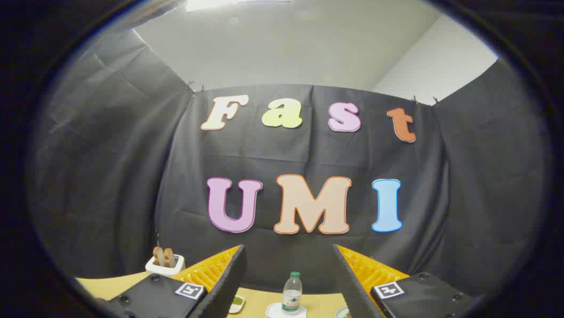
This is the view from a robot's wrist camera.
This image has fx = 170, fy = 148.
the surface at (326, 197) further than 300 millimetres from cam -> Yes.
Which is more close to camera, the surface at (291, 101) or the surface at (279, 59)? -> The surface at (291, 101).
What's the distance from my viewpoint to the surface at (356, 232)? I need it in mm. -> 670 millimetres.
